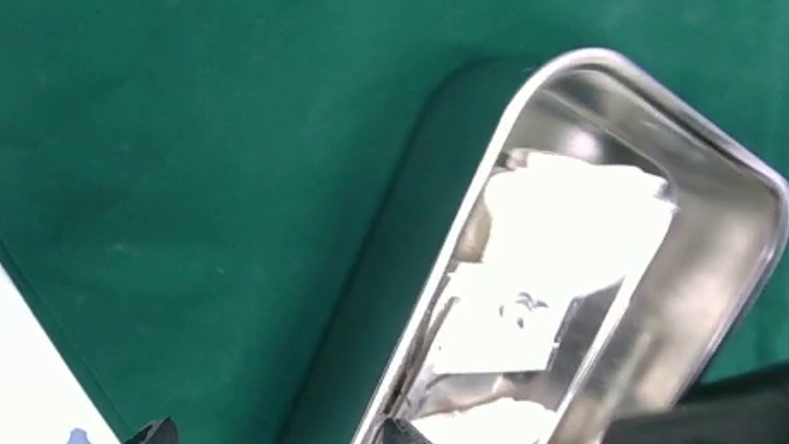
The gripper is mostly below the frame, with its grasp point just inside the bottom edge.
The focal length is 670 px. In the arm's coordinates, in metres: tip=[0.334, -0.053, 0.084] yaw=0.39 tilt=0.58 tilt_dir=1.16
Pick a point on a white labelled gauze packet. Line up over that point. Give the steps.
White labelled gauze packet: pixel (491, 439)
Spot straight below the gripper: (190, 303)
Gap right in the picture ≈ 0.123 m
Gap up in the picture ≈ -0.084 m
Picture right, in the arm's axes = (cos(yaw), sin(yaw)) = (cos(0.39), sin(0.39)) = (0.925, 0.380)
Picture up, in the arm's axes = (-sin(yaw), cos(yaw)) = (-0.380, 0.925)
Move = gap right × picture right + gap up × picture up = 0.123 × (0.925, 0.380) + (-0.084) × (-0.380, 0.925) = (0.146, -0.031) m
Target = tip + move = (0.334, -0.053) + (0.146, -0.031) = (0.480, -0.084) m
Distance to move = √(0.146² + (-0.031)²) = 0.149 m
Lined up before the move (within 0.02 m)? 0.149 ≥ 0.02, so no
